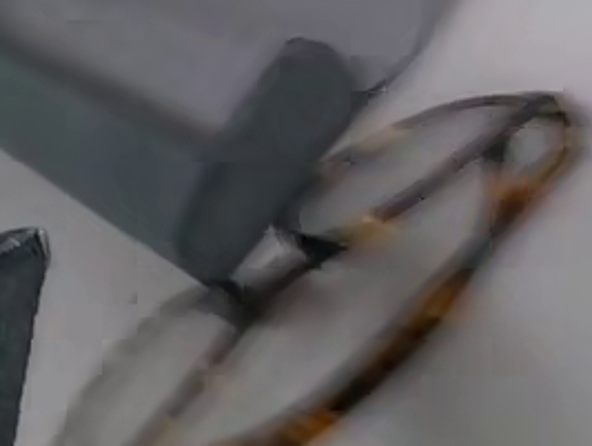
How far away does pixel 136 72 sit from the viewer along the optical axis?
0.22 meters

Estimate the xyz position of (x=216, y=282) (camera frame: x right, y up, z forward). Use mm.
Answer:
(-17, -12, 186)

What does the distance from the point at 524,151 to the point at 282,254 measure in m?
0.05

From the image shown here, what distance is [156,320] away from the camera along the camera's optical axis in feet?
0.62

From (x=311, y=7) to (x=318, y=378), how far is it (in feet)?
0.32

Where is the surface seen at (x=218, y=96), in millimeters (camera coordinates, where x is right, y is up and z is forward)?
(-18, 29, 199)

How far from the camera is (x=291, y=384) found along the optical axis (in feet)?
0.55

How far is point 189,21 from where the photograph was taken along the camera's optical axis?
0.23m

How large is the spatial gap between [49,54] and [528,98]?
123mm

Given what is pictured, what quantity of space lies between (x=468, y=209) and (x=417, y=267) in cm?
1.6

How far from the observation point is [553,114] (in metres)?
0.18

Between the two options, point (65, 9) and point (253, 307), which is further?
point (65, 9)

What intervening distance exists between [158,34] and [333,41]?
0.05 metres

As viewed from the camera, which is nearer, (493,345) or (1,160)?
(493,345)

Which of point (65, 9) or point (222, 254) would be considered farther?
point (65, 9)

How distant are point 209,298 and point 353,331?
0.113ft

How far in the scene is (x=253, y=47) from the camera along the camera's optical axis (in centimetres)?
21.2

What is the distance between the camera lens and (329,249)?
0.598 ft

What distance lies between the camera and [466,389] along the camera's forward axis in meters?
0.15

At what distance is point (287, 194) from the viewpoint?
18.9cm

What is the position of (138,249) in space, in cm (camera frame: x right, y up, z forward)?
(-3.6, -0.6, 20.1)
